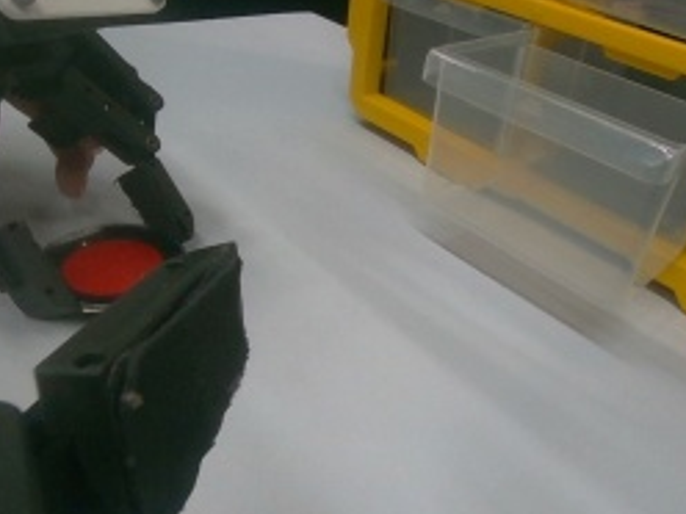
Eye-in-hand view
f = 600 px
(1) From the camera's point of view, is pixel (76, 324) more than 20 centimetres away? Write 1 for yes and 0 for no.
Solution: 1
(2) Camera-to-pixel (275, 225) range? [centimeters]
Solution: 32.7 centimetres or so.
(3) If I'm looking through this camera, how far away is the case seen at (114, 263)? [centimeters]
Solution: Around 27.6 centimetres.
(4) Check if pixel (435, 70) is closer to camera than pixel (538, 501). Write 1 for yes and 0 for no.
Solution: 0
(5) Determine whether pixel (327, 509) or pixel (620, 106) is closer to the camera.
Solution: The nearer one is pixel (327, 509).
